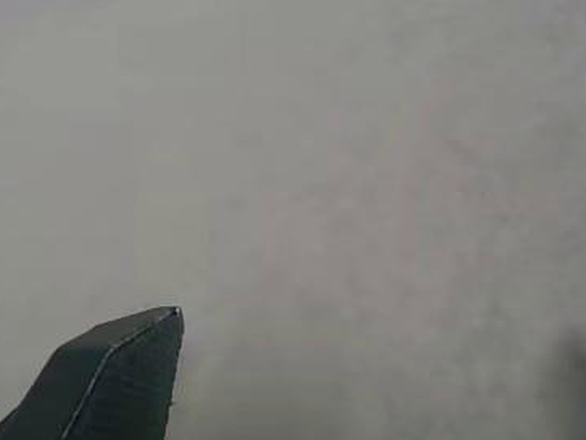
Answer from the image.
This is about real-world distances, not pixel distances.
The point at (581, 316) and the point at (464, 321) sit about two centimetres from each other.
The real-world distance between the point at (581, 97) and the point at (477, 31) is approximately four centimetres.
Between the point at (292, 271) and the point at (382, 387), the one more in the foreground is the point at (382, 387).
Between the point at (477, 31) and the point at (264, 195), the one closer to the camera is the point at (264, 195).
